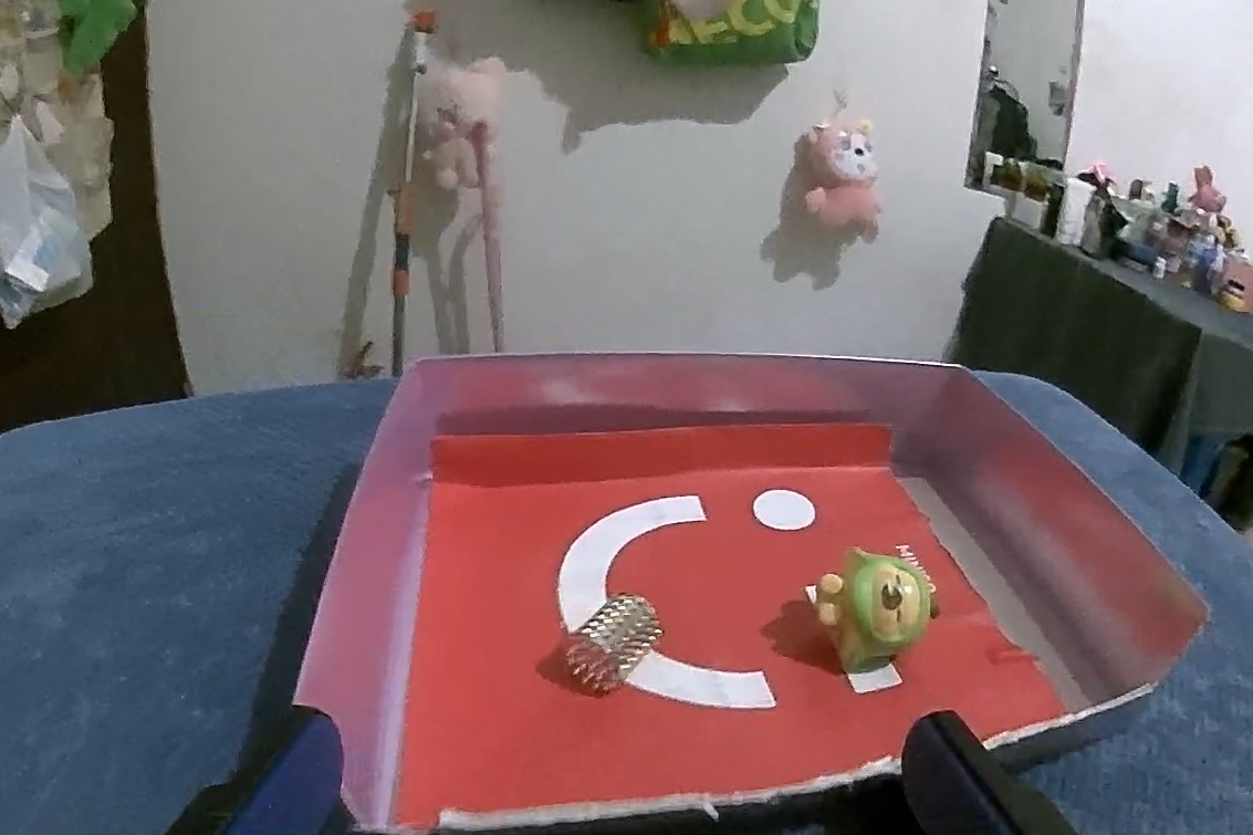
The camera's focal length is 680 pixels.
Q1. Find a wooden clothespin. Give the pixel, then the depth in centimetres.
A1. I can't find the wooden clothespin in this picture.

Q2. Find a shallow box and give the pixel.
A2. (359, 523)

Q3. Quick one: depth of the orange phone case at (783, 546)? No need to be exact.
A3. I don't see an orange phone case.

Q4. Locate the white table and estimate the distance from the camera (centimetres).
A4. I'd need a view that shows the white table, and this one doesn't.

